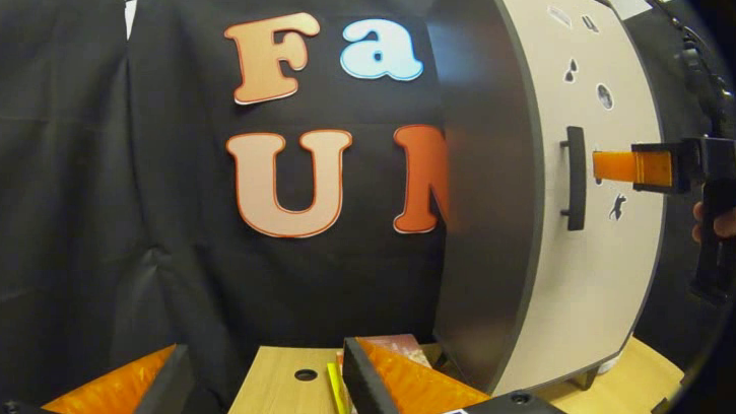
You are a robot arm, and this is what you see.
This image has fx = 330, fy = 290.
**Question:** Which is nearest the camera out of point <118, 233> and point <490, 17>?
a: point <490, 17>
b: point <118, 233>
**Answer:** a

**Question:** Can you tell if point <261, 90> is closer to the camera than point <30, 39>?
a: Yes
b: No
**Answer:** b

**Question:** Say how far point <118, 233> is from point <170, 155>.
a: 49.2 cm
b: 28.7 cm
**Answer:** b

